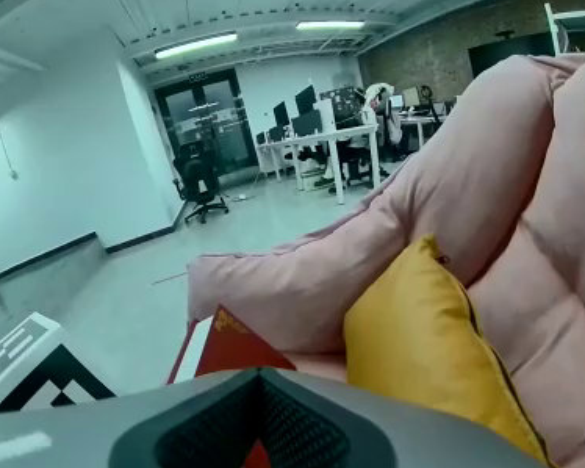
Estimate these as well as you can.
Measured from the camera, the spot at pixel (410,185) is 31.1cm away.
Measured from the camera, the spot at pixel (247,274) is 37.6cm away.
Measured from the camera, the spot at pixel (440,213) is 27.7cm away.
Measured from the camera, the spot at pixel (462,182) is 25.8cm away.
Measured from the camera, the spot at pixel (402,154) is 418.2cm away.
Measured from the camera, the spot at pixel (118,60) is 214.7cm away.
